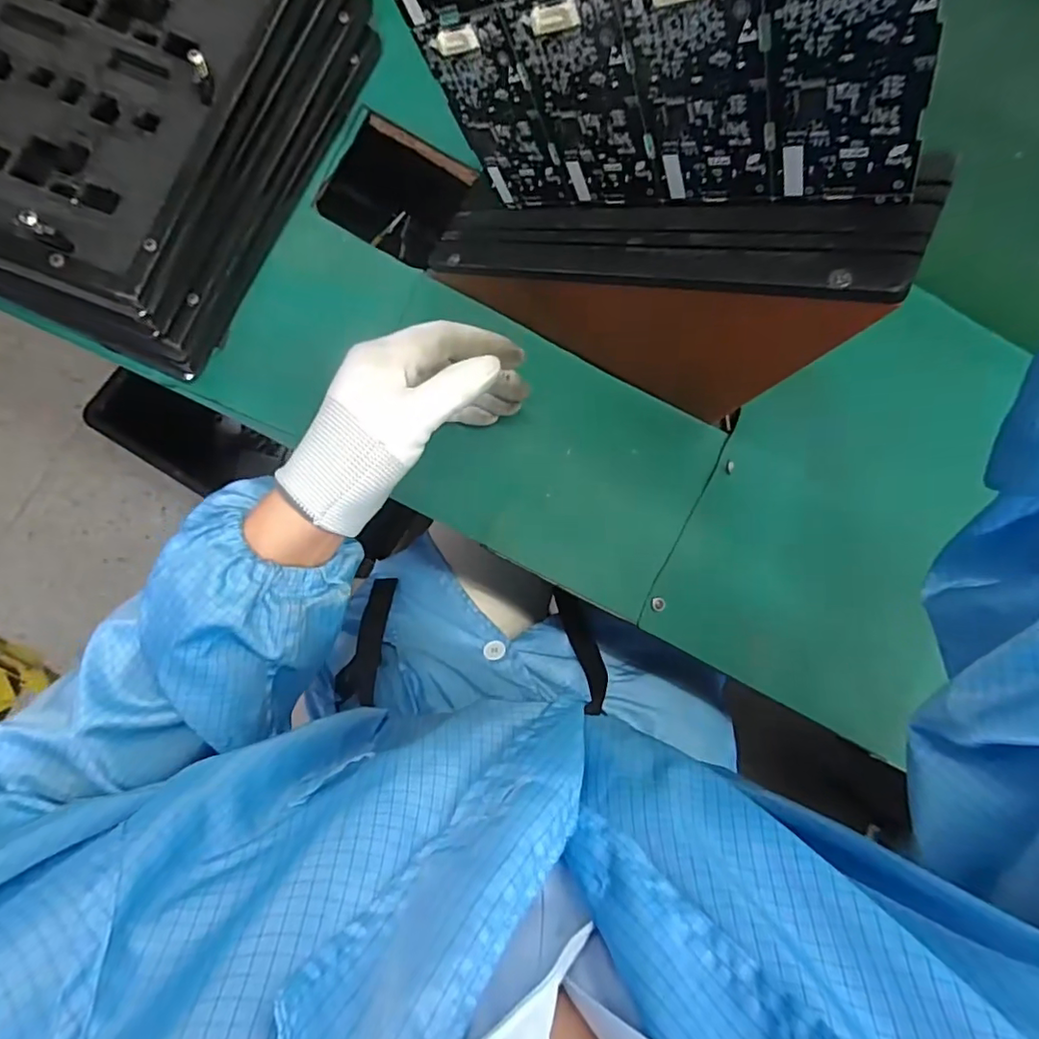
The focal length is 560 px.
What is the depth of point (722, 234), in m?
0.30
